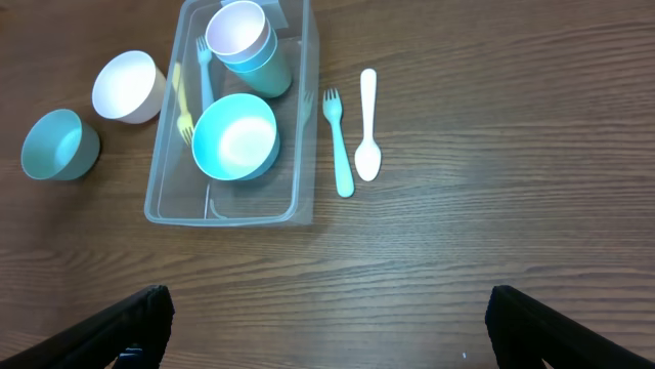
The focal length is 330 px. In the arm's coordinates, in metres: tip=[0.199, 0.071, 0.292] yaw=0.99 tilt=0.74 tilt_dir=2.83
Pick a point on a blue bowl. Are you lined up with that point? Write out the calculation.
Blue bowl: at (235, 145)
Spot straight below the gripper: (388, 284)
Offset right in the image ≈ -0.202 m
Offset up in the image ≈ 0.186 m
Image right, in the arm's axes = (cos(yaw), sin(yaw)) = (cos(0.99), sin(0.99)) = (0.549, 0.836)
Image up, in the arm's axes = (-sin(yaw), cos(yaw)) = (-0.836, 0.549)
Move = offset right × image right + offset up × image up = -0.202 × (0.549, 0.836) + 0.186 × (-0.836, 0.549) = (-0.266, -0.067) m
New position = tip + move = (0.199, 0.071) + (-0.266, -0.067) = (-0.067, 0.004) m
Length of the move = √((-0.266)² + (-0.067)²) = 0.274 m
Lined up (within 0.02 m)? 0.274 ≥ 0.02, so no
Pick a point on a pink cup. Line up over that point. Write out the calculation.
Pink cup: at (237, 32)
Spot straight below the gripper: (388, 284)
Offset right in the image ≈ -0.156 m
Offset up in the image ≈ 0.287 m
Image right, in the arm's axes = (cos(yaw), sin(yaw)) = (cos(0.99), sin(0.99)) = (0.549, 0.836)
Image up, in the arm's axes = (-sin(yaw), cos(yaw)) = (-0.836, 0.549)
Move = offset right × image right + offset up × image up = -0.156 × (0.549, 0.836) + 0.287 × (-0.836, 0.549) = (-0.326, 0.027) m
New position = tip + move = (0.199, 0.071) + (-0.326, 0.027) = (-0.127, 0.098) m
Length of the move = √((-0.326)² + 0.027²) = 0.327 m
Lined up before moving (within 0.02 m)? 0.327 ≥ 0.02, so no
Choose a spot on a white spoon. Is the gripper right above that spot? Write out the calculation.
White spoon: at (366, 154)
Spot straight below the gripper: (388, 284)
Offset right in the image ≈ -0.020 m
Offset up in the image ≈ 0.160 m
Image right, in the arm's axes = (cos(yaw), sin(yaw)) = (cos(0.99), sin(0.99)) = (0.549, 0.836)
Image up, in the arm's axes = (-sin(yaw), cos(yaw)) = (-0.836, 0.549)
Move = offset right × image right + offset up × image up = -0.020 × (0.549, 0.836) + 0.160 × (-0.836, 0.549) = (-0.145, 0.071) m
New position = tip + move = (0.199, 0.071) + (-0.145, 0.071) = (0.054, 0.142) m
Length of the move = √((-0.145)² + 0.071²) = 0.161 m
Lined up (within 0.02 m)? 0.161 ≥ 0.02, so no
